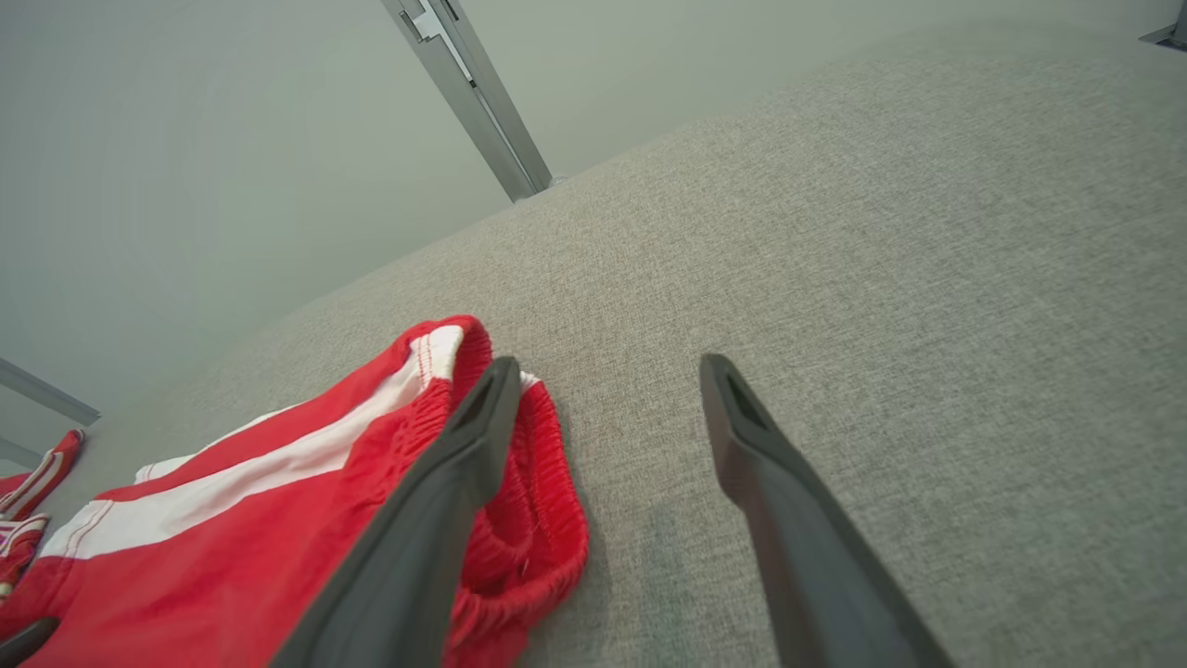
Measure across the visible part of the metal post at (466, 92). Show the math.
Real span ≈ 6.7 cm
Edges: (449, 104), (496, 73)
Span in pixels = √((496 − 449)² + (104 − 73)²) = 56 px
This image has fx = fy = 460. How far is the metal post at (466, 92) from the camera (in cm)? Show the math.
Depth = focal length × real span ÷ span in pixels = 460 × 6.7 ÷ 56 = 55.0 cm
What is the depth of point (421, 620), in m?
0.061
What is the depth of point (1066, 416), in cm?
11.5
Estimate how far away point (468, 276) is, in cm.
28.3
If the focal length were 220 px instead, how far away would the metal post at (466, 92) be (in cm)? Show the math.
Depth = focal length × real span ÷ span in pixels = 220 × 6.7 ÷ 56 = 26.3 cm
